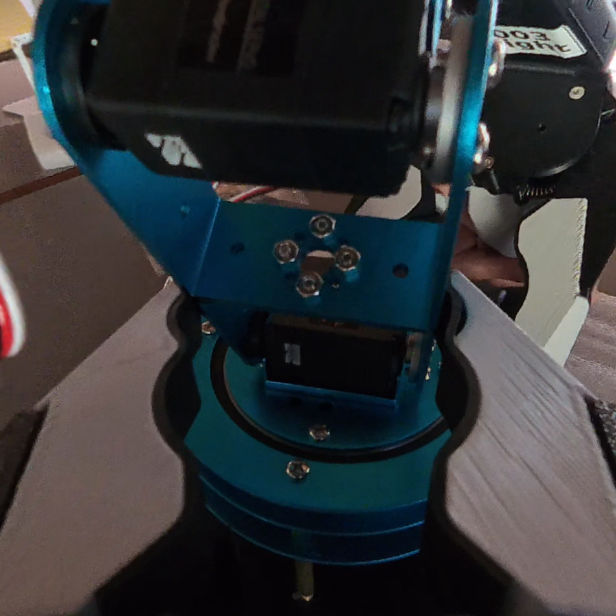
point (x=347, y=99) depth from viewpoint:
6.7 centimetres
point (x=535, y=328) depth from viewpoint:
20.5 centimetres
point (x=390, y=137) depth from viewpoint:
6.8 centimetres
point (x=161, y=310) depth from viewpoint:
11.6 centimetres
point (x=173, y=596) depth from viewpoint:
7.0 centimetres
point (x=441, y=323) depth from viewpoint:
12.8 centimetres
